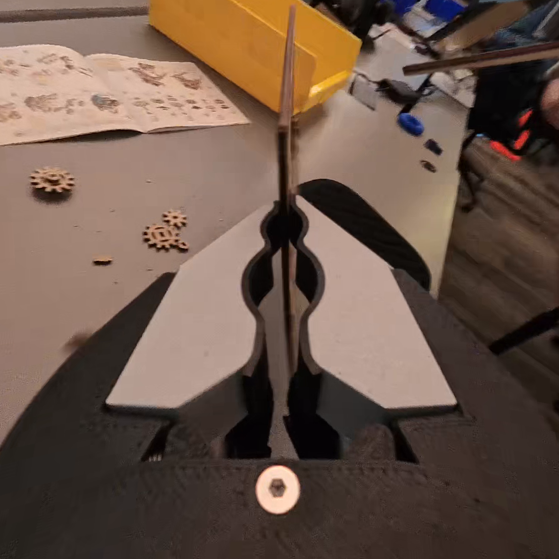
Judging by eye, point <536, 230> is 2.54 m from the camera.
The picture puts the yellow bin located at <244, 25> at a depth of 0.45 m.
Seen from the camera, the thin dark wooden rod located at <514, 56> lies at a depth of 0.14 m.
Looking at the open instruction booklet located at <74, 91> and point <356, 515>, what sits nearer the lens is point <356, 515>.
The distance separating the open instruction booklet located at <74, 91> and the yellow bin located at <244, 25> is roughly 0.24 m.
